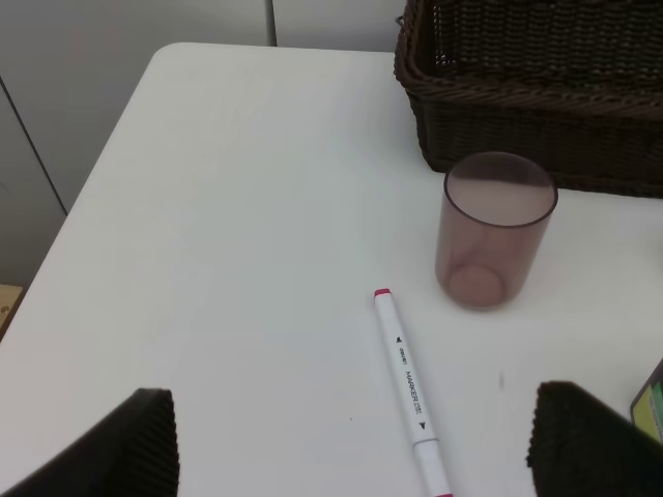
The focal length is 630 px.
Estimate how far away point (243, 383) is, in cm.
37.7
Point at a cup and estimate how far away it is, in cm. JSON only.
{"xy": [494, 229], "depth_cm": 34.2}
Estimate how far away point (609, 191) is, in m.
0.47
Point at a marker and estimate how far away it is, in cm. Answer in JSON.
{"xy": [411, 386], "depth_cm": 36.0}
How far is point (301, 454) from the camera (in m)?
0.35
